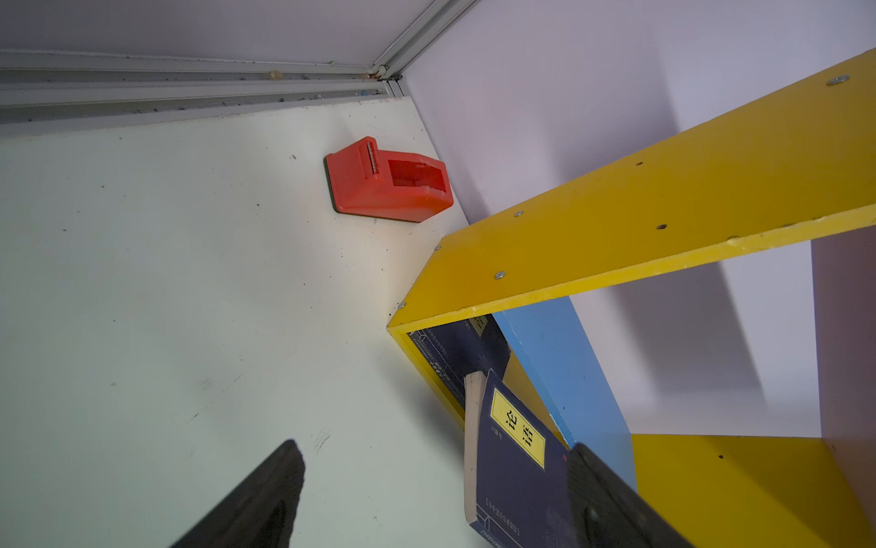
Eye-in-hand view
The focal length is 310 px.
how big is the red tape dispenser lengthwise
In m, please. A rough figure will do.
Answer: 0.16
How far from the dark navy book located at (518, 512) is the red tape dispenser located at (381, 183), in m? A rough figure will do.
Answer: 0.32
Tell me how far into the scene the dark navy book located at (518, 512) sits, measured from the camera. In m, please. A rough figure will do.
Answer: 0.27
